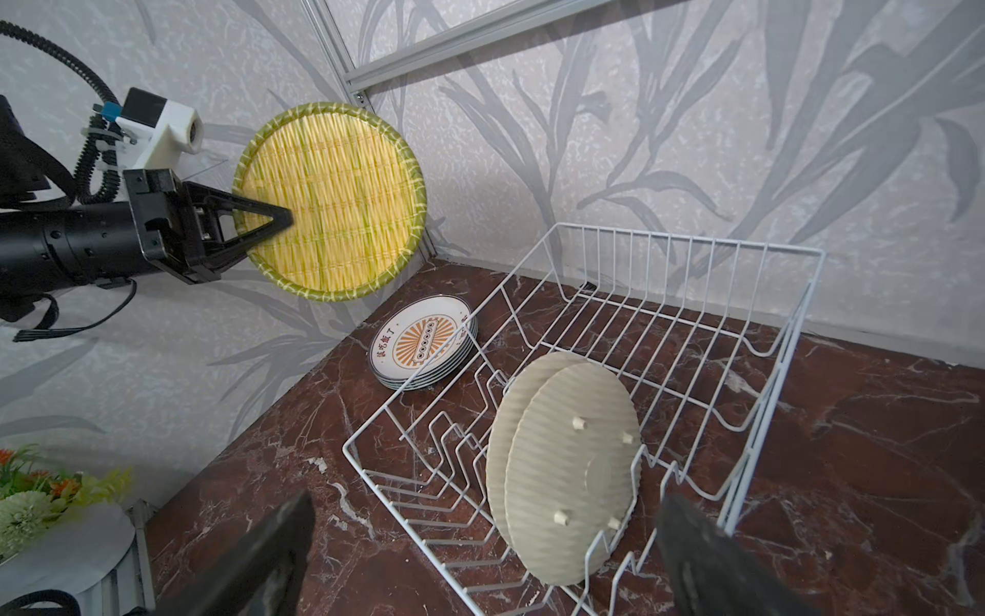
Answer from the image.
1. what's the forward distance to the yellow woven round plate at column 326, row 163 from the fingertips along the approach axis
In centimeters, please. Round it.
That'd be 30 cm.
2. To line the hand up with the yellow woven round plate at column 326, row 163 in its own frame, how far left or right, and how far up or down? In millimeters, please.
Go 156 mm left and 56 mm up.
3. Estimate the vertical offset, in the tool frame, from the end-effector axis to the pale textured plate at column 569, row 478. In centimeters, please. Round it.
It's 15 cm down.
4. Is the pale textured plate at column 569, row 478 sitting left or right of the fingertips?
I'd say right.
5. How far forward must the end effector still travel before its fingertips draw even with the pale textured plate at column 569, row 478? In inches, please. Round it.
Looks like 5 in.
